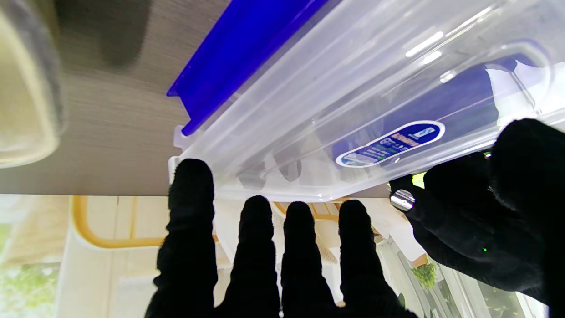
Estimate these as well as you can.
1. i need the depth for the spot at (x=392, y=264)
63.4cm
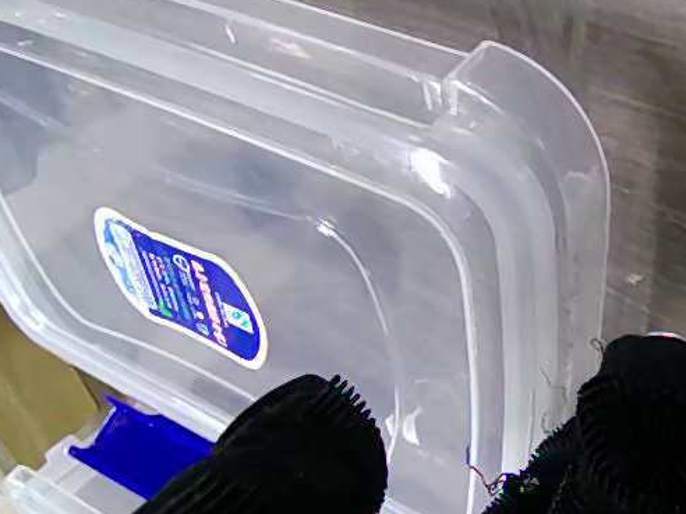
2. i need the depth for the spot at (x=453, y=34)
14.2cm
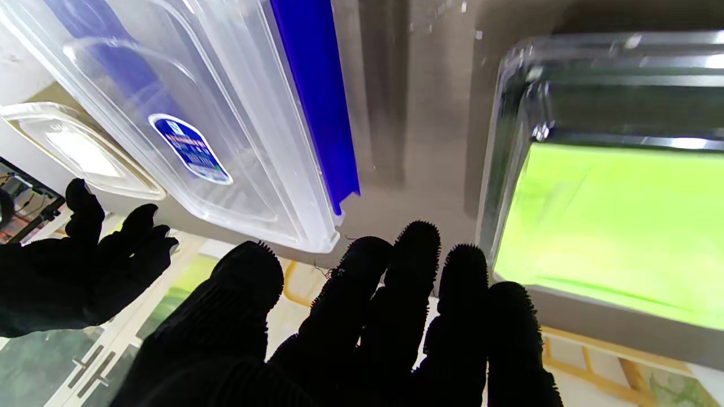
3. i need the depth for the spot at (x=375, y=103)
19.3cm
